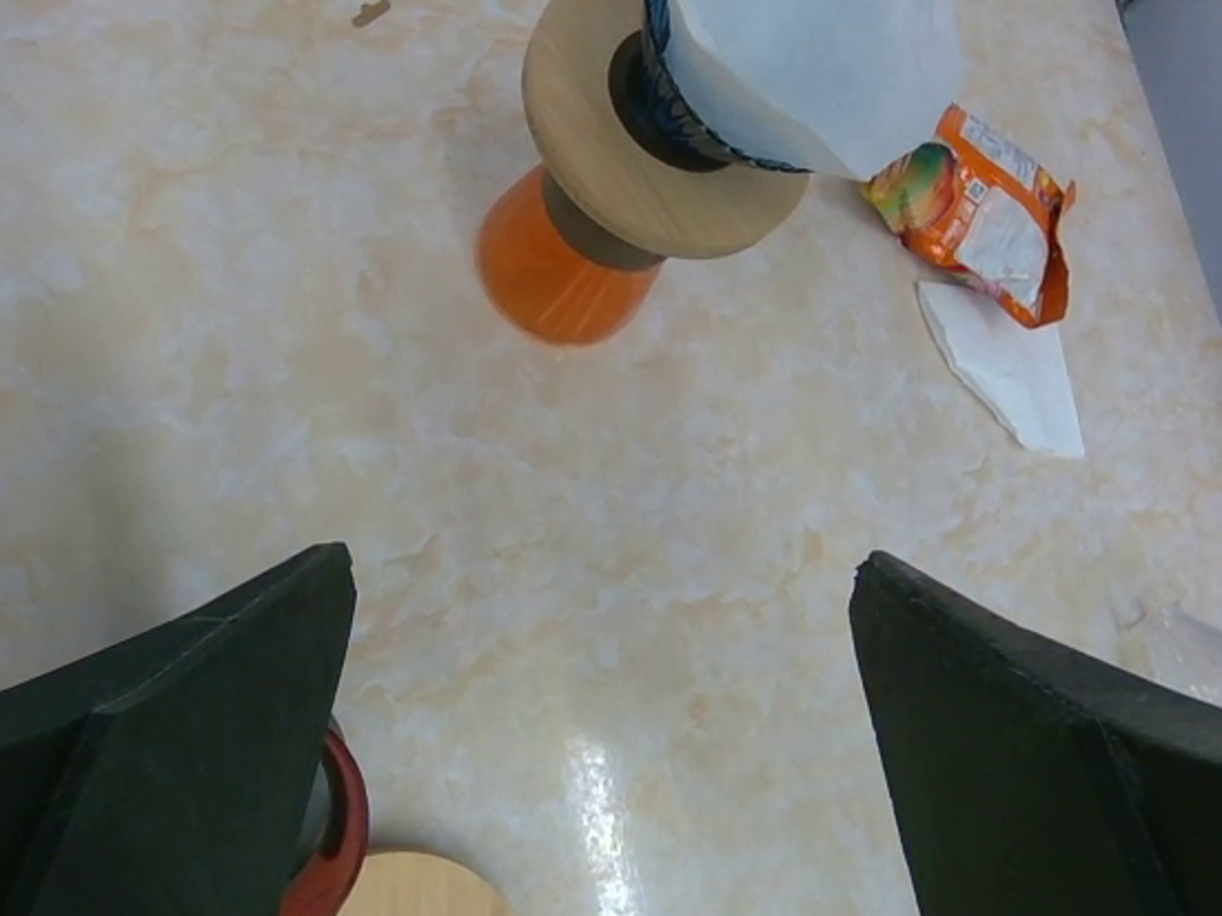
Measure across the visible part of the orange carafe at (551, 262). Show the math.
Actual size ≈ 8.5 cm
Endpoints: (488, 214), (627, 320)
Apparent size = √((627 - 488)² + (320 - 214)²) = 175 px
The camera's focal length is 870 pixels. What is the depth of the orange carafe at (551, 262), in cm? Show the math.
Distance from the camera = focal length × actual size / apparent size = 870 × 8.5 / 175 = 42.3 cm
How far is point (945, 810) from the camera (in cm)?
10.8
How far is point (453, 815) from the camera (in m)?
0.37
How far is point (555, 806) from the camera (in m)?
0.39
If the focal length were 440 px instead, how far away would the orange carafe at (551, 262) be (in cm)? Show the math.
Distance from the camera = focal length × actual size / apparent size = 440 × 8.5 / 175 = 21.4 cm
